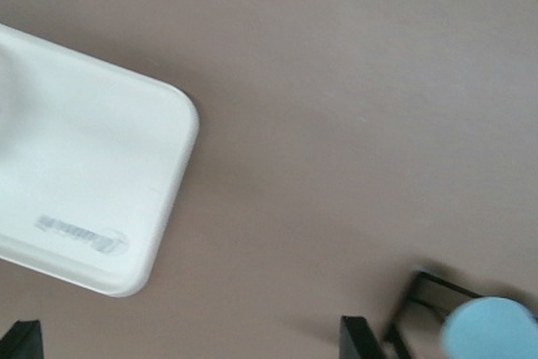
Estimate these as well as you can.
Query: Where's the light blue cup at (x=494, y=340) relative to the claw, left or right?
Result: right
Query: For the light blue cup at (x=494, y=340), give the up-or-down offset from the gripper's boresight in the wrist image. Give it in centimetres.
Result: down 11.2 cm
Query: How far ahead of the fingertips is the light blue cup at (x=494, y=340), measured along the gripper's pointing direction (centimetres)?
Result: 21.1 cm
